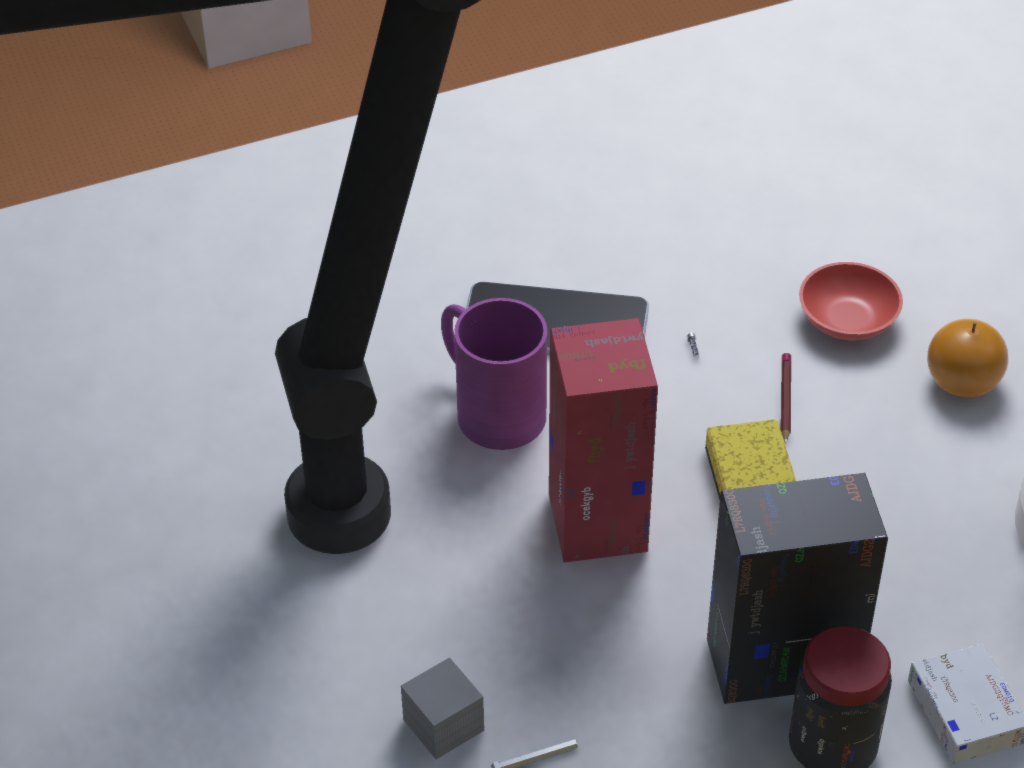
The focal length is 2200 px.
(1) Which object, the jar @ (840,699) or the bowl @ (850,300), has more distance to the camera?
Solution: The bowl
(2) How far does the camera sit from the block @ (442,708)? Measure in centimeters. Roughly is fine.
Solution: Around 155 cm
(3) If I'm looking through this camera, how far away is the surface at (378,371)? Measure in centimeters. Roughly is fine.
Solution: Around 184 cm
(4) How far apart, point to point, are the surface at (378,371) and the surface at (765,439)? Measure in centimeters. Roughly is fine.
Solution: Around 33 cm
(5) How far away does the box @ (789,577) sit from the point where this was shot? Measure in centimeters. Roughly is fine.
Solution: Around 151 cm
